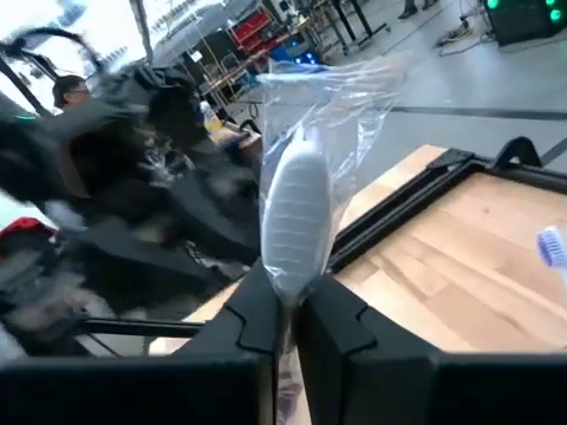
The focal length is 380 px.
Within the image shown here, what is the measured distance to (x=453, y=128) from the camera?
8.809 feet

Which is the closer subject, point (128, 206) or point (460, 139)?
point (128, 206)

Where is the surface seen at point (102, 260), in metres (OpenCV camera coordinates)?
(-0.098, 0.026, 0.199)

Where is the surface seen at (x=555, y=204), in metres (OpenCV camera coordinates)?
(0.354, -0.010, 0.528)

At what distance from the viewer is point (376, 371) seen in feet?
0.17

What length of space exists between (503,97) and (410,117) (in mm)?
709

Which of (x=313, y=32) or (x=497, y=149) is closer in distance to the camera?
(x=497, y=149)

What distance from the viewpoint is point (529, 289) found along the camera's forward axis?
0.45 m

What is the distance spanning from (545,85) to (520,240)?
8.094 feet

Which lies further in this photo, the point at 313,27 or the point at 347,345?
the point at 313,27

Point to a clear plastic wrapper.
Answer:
[295, 218]

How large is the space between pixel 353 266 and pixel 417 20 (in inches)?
218.94

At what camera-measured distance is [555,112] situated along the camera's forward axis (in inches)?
85.69

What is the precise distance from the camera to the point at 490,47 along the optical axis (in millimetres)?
3385

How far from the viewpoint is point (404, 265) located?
593mm

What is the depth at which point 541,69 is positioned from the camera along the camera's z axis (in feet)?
8.67

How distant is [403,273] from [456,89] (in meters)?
3.02

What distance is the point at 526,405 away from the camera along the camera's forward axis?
0.121 feet

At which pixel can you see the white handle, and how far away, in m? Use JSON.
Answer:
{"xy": [291, 278], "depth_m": 0.084}
